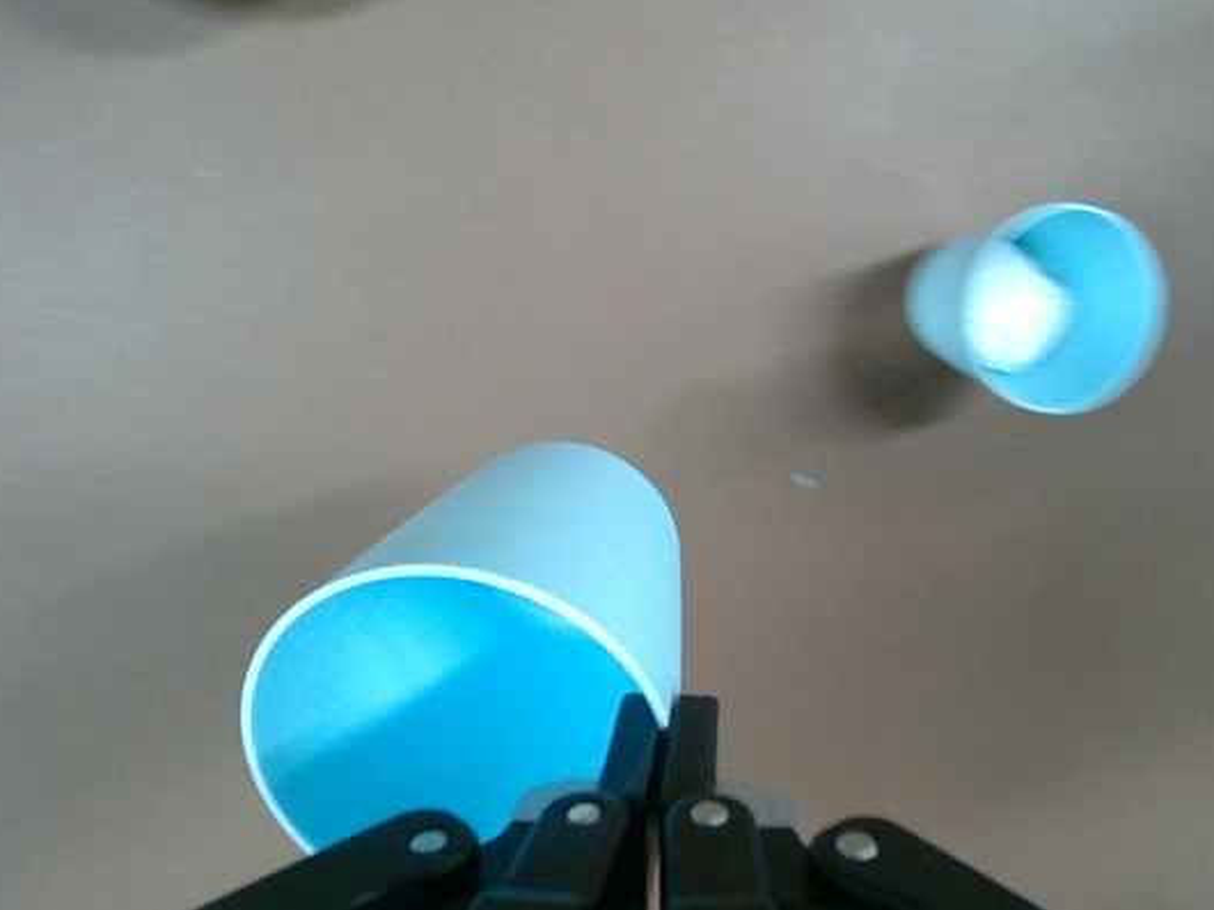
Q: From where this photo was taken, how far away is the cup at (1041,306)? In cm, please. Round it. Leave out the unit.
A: 38
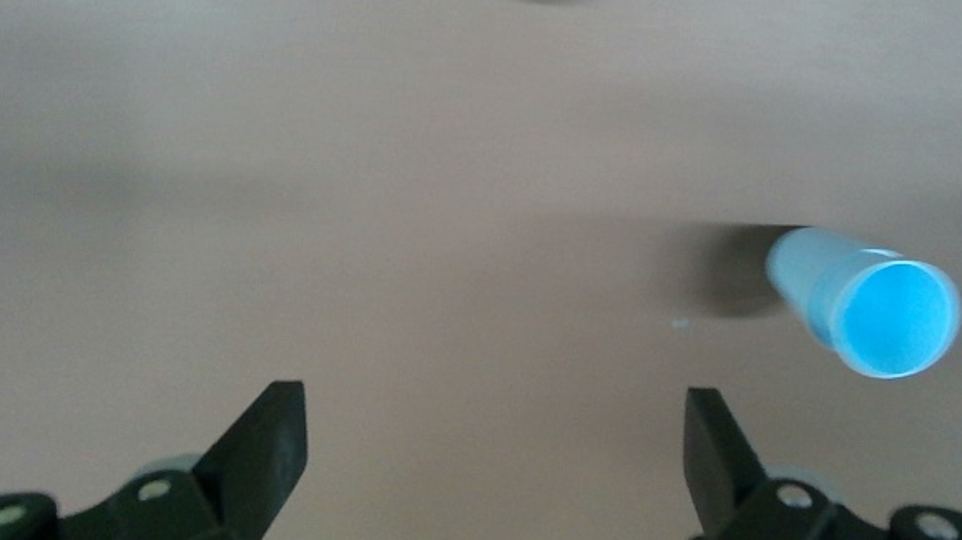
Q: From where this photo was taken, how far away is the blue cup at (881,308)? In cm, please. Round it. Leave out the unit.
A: 41
